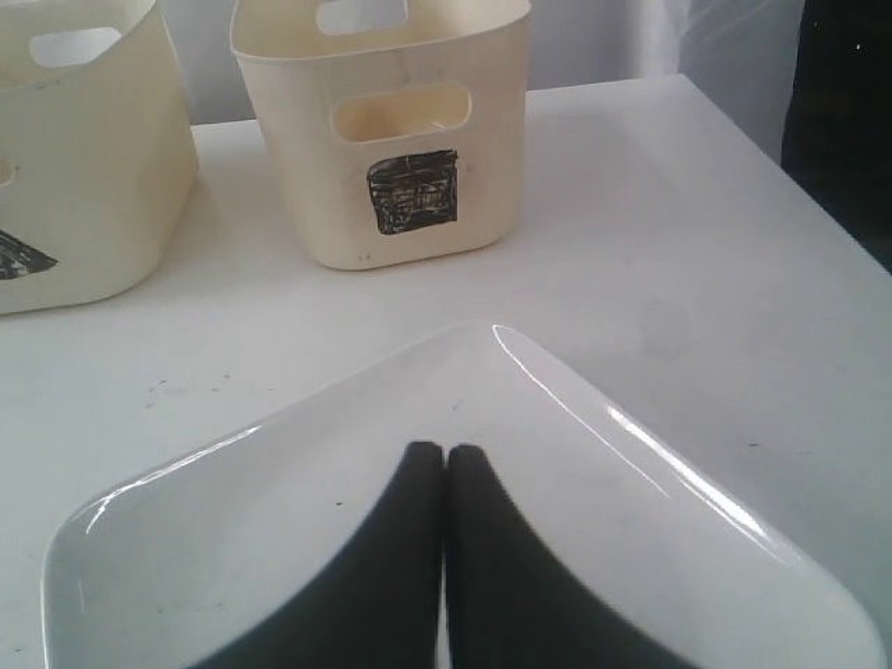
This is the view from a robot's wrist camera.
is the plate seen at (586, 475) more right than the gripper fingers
Yes
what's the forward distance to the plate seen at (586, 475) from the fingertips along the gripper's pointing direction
169 mm
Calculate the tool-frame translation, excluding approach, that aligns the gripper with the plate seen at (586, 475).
Right: 68 mm, down: 111 mm
